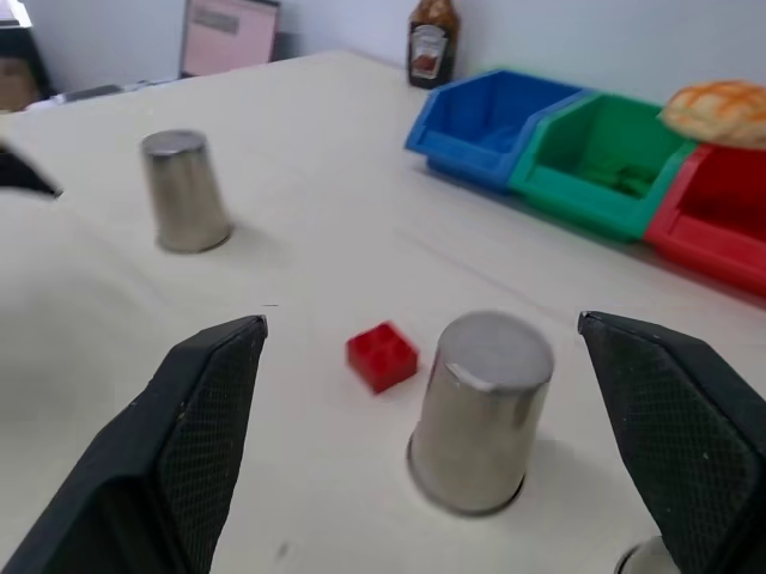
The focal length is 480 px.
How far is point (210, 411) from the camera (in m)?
0.071
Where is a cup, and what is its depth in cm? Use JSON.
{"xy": [478, 407], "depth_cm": 18.8}
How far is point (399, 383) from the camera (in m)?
0.275
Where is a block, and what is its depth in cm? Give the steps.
Location: (383, 354)
Edge pixels: (354, 371), (410, 343)
Apparent size = sqrt((410 - 354)^2 + (371 - 343)^2) = 63 px
Physical size: about 3.6 cm
Distance = focal length * physical size / apparent size = 480 * 3.6 / 63 = 27.4 cm
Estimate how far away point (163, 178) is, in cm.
33.6
